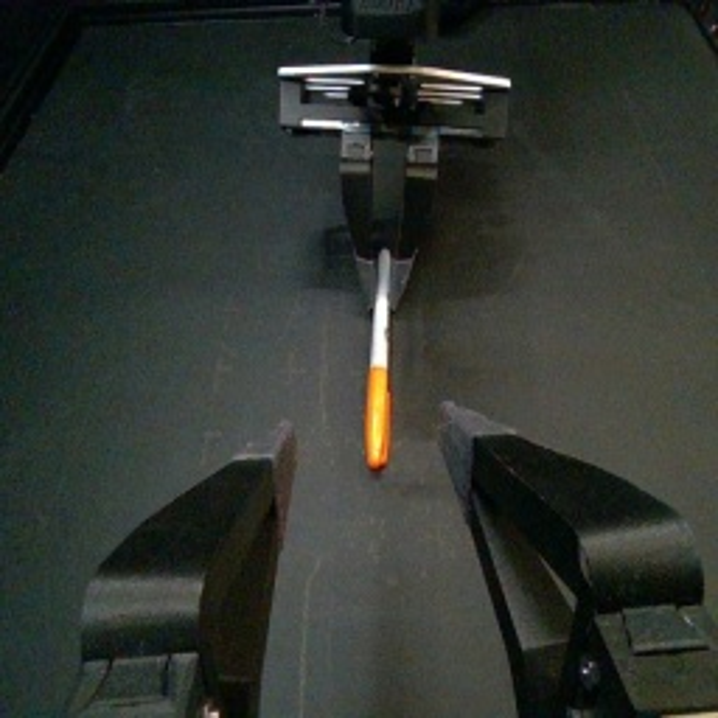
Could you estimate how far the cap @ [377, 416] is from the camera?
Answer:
It's roughly 27.6cm from the lens.
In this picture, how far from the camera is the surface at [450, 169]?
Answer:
39.8cm from the camera.
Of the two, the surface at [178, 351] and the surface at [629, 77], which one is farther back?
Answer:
the surface at [629, 77]
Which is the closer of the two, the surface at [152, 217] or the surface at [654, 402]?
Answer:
the surface at [654, 402]
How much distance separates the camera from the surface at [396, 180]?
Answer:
Estimated at 39.5cm.
